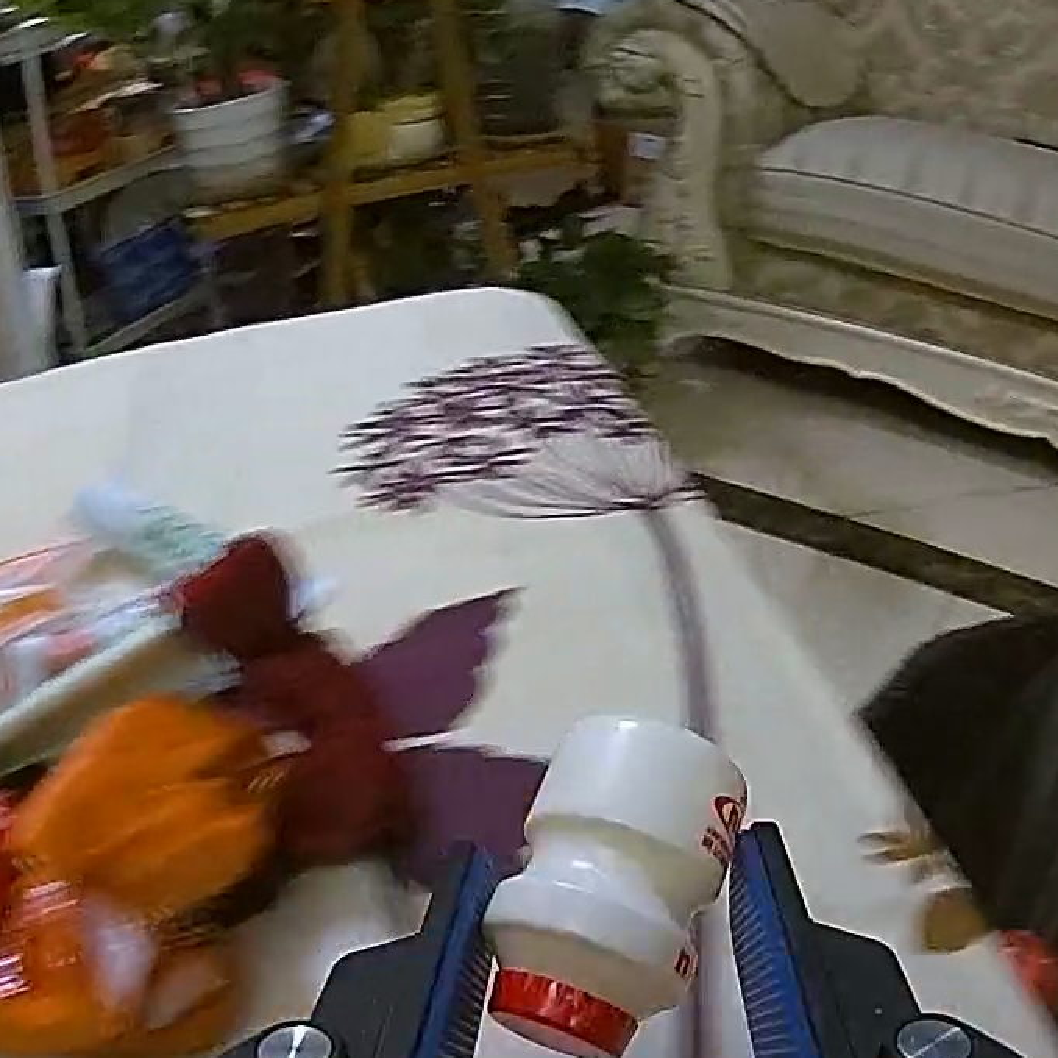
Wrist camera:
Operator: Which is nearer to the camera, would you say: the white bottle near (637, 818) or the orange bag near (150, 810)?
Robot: The white bottle is nearer.
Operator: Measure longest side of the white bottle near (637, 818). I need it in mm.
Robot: I'd put the white bottle near (637, 818) at 41 millimeters.
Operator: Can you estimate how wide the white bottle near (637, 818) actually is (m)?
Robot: Best guess: 0.021 meters.
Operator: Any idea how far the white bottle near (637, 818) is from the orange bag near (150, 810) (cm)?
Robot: Looks like 9.2 centimeters.
